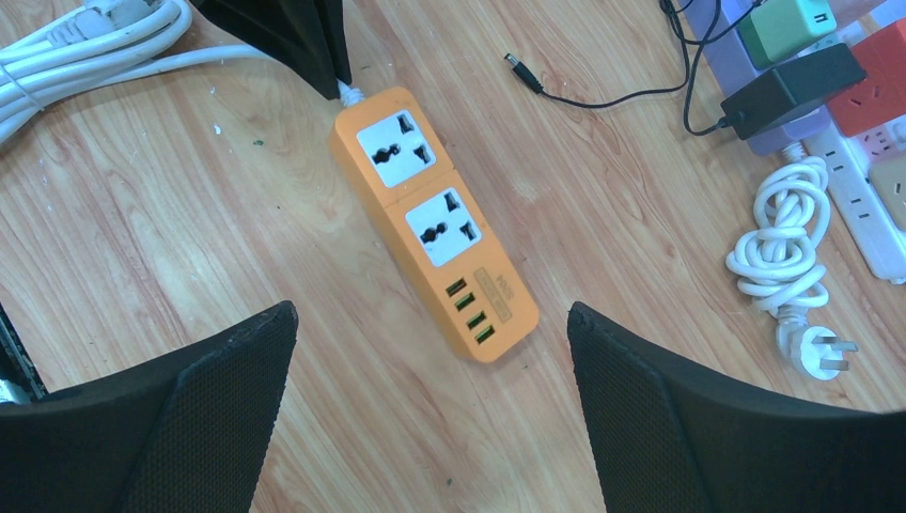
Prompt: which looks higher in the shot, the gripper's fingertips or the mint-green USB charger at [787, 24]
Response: the mint-green USB charger at [787, 24]

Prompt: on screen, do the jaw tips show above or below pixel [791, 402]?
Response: above

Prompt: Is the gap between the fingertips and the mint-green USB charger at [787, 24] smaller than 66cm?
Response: yes

